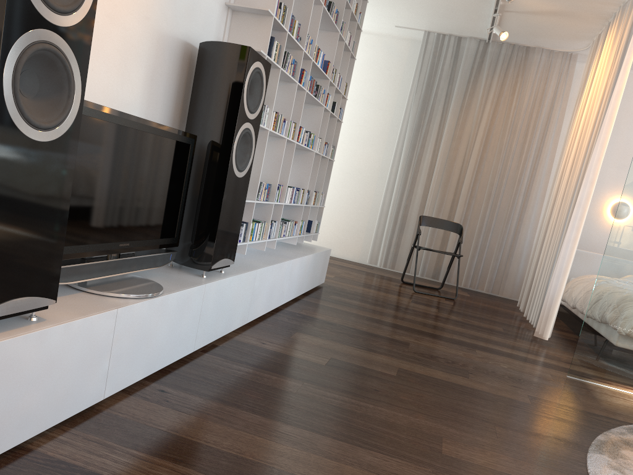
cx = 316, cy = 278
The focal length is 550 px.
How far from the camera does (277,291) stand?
135 inches

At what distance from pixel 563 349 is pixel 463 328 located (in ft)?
2.63

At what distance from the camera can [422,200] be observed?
21.0ft

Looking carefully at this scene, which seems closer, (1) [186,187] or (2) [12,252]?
(2) [12,252]

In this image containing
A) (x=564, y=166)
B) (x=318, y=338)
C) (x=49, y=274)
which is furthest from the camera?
(x=564, y=166)

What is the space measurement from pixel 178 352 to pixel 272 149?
1.58 m

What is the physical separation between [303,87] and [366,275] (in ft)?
9.64

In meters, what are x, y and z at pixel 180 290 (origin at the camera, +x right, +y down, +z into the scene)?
(-0.53, 0.05, 2.11)

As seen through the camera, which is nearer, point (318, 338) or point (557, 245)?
point (318, 338)

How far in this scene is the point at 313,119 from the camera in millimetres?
3971

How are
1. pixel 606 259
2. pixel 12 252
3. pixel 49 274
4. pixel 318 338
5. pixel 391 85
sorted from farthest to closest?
1. pixel 391 85
2. pixel 606 259
3. pixel 318 338
4. pixel 49 274
5. pixel 12 252

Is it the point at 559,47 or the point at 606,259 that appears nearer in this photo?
the point at 606,259

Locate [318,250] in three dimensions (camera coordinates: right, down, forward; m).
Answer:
(0.01, -0.23, 4.44)

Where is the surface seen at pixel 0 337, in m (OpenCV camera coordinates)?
(-0.75, 0.14, 1.29)

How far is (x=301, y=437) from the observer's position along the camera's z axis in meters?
1.84

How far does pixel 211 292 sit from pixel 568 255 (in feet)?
9.58

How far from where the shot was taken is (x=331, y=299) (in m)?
4.30

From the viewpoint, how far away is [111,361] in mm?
1750

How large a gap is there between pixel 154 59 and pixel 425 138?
4.60 metres

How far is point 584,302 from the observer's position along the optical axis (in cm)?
468

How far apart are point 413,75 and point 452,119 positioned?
2.19ft

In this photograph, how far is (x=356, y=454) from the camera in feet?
5.91

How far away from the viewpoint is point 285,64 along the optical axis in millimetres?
3032
